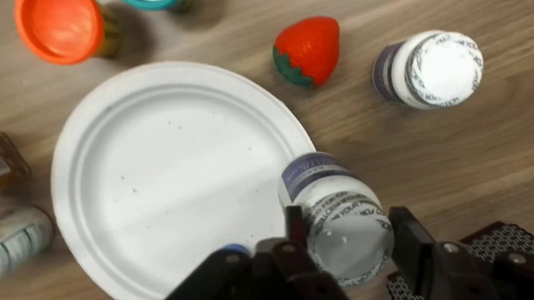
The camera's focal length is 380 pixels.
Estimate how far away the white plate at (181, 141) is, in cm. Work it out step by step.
Physical size ≈ 21.0 cm
Edge pixels: (63, 234), (284, 105)
Apparent size = √((284 - 63)² + (234 - 105)²) = 256 px
Depth = focal length × physical size / apparent size = 380 × 21.0 / 256 = 31.2 cm
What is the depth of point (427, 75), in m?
0.208
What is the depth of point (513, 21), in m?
0.277
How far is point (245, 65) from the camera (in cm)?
28.8
